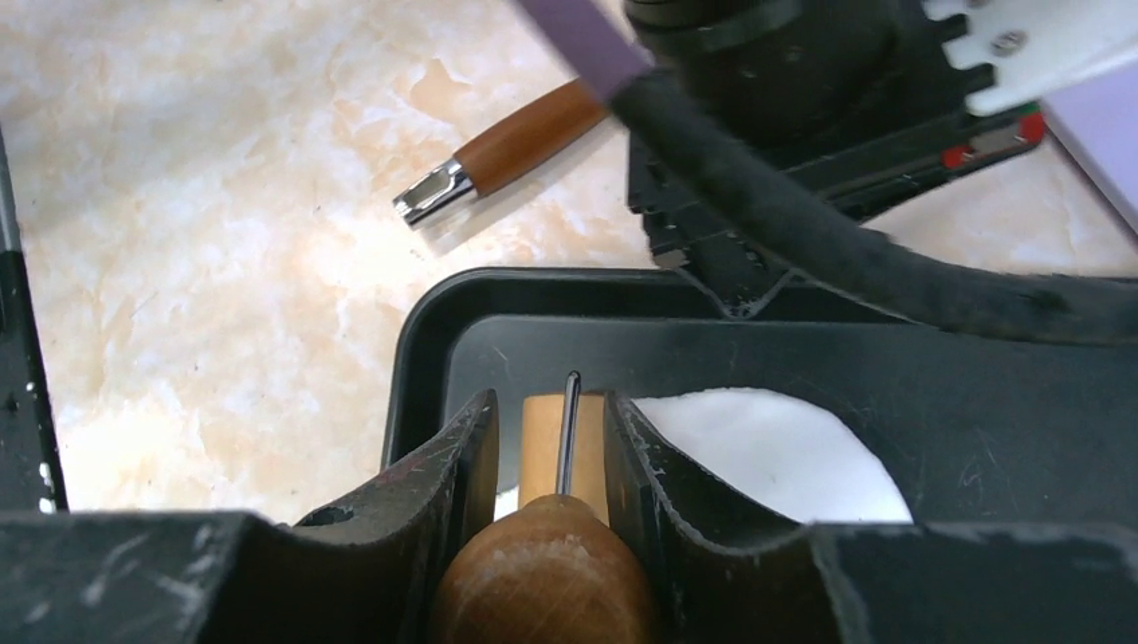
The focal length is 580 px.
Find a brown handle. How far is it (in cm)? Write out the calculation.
Position in the image: (532, 134)
Endpoints: (516, 112), (546, 158)
Size in pixels = sqrt((546 - 516)**2 + (158 - 112)**2) = 55 px
True size ~ 2.5 cm
Distance = focal length * true size / size in pixels = 580 * 2.5 / 55 = 26.4 cm
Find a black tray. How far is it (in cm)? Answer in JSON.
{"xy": [993, 421], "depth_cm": 23.3}
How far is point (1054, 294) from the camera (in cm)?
7.5
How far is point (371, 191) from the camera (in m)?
0.30
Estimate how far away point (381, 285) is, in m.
0.28
